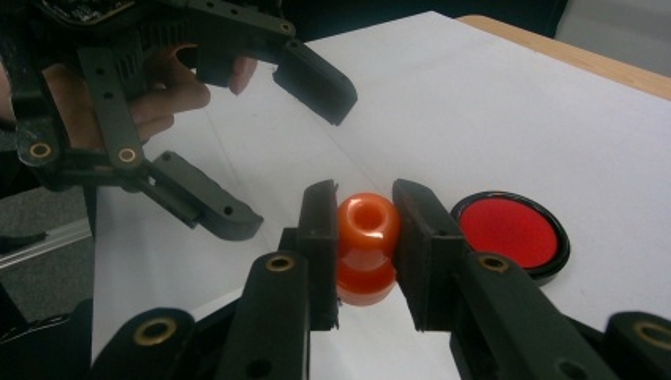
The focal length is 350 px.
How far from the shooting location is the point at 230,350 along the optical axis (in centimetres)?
4.9

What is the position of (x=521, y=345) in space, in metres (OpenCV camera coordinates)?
(0.026, 0.022, 0.048)

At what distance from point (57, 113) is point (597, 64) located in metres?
0.540

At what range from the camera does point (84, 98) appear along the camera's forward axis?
14.1 cm

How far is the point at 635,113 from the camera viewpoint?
0.315m

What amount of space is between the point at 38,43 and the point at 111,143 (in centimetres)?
5.5

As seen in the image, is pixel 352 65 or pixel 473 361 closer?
pixel 473 361

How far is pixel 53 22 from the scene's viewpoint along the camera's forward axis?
119 millimetres

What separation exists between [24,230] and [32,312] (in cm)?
38.7

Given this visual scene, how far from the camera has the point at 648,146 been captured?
0.917ft

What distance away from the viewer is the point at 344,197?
260 mm

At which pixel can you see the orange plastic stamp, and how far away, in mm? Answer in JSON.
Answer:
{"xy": [364, 247], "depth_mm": 91}

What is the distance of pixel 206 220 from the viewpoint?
0.117 metres

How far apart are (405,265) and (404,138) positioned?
0.235 m

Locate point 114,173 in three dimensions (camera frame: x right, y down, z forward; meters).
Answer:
(-0.071, -0.005, 0.110)

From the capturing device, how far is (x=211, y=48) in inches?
6.30

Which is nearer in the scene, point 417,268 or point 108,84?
point 417,268

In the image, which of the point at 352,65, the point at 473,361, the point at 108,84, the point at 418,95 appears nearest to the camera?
the point at 473,361
